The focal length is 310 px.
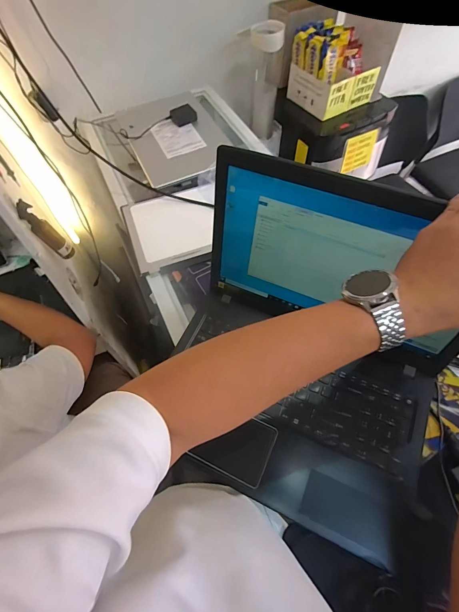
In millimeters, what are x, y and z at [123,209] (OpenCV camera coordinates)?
(-229, -210, 676)

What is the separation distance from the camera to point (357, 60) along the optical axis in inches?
37.06

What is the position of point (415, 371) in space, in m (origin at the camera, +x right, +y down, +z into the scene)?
(0.281, 0.098, 0.472)

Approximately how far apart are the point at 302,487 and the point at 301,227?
33.8 centimetres

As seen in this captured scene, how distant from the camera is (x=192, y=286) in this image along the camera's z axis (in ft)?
1.924

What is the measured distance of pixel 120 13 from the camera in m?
0.901

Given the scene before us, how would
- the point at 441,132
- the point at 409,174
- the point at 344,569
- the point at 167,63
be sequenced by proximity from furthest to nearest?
the point at 409,174
the point at 441,132
the point at 167,63
the point at 344,569

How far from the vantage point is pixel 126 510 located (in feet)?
0.640

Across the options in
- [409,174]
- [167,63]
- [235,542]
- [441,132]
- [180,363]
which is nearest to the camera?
[180,363]

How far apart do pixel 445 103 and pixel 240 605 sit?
2.007 m

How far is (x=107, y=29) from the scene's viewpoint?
91.1 cm

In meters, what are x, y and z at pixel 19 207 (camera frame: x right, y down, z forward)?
(-0.401, -0.188, 0.594)

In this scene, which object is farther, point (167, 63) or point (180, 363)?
point (167, 63)

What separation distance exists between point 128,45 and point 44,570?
1242 mm

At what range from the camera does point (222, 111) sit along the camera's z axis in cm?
90.6

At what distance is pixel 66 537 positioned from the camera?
0.542 ft

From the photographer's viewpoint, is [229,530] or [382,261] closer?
[229,530]

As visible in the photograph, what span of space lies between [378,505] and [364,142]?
987 mm

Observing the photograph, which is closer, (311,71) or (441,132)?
(311,71)

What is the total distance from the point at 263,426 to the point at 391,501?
182 mm

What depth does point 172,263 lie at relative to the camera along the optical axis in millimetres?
606

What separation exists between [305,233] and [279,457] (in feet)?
0.994

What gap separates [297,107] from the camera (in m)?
1.019
